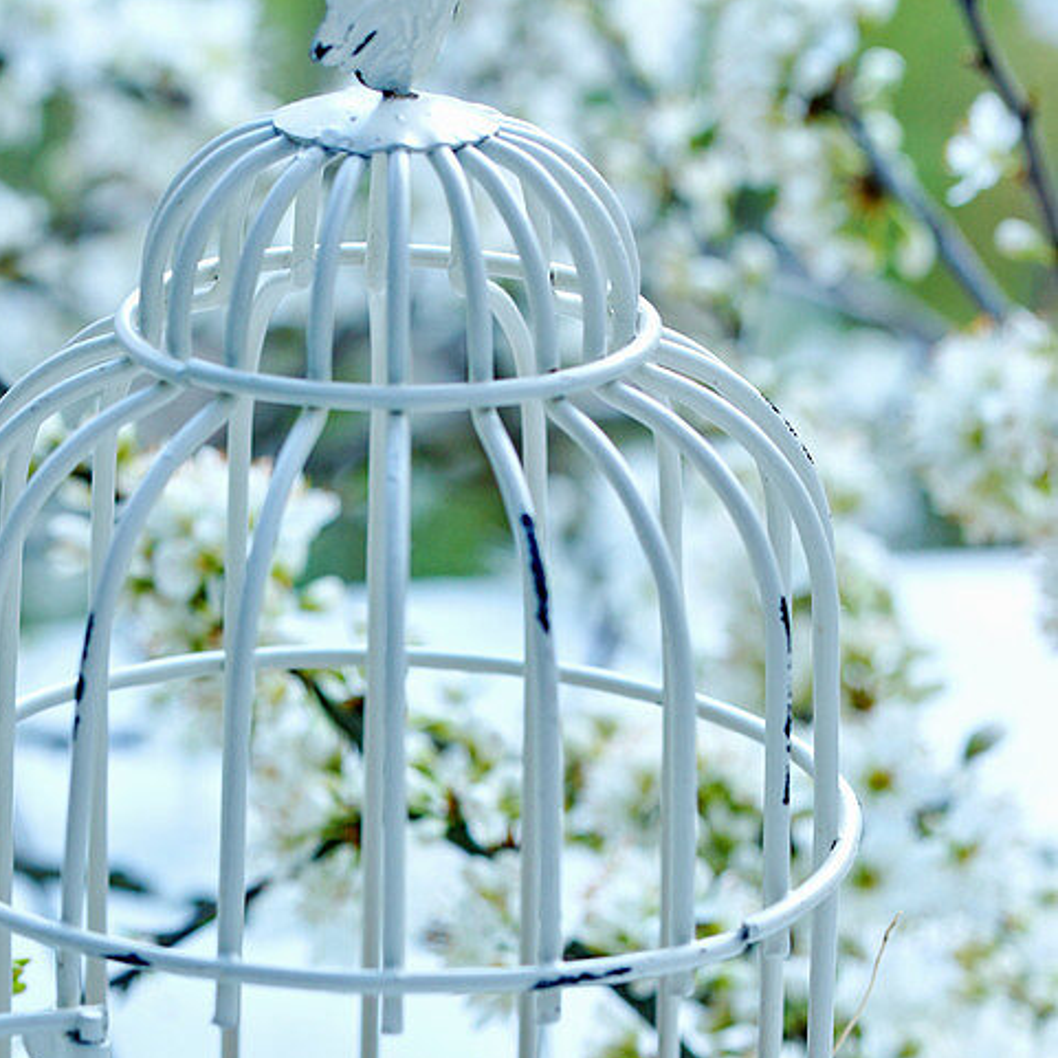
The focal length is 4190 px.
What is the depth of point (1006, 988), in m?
0.594
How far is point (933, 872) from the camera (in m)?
0.575
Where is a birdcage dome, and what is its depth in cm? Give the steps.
Position in the image: (399, 236)
Endpoints: (141, 265), (634, 260)
Size in the image = √((634 - 141)² + (265 - 260)²) = 493 px
True size ≈ 5.1 cm
Depth = focal length · true size / size in the image = 4190 · 5.1 / 493 = 43.3 cm
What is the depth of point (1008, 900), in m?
0.585
